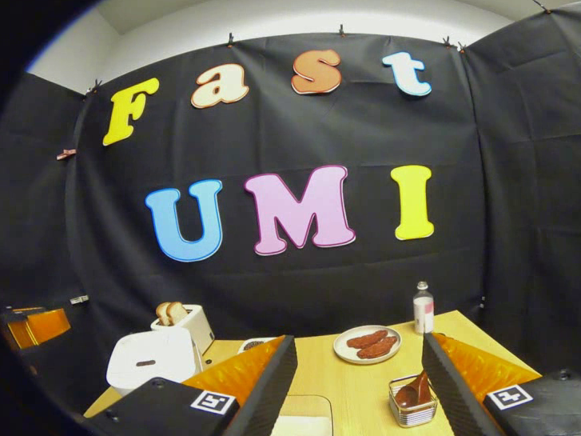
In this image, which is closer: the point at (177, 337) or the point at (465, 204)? The point at (177, 337) is nearer.
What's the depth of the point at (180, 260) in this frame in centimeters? 89.9cm or so.
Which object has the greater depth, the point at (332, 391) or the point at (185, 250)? The point at (185, 250) is further.
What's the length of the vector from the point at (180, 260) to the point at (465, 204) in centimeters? Around 115.2cm.
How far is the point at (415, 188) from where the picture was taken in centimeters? 86.7cm.
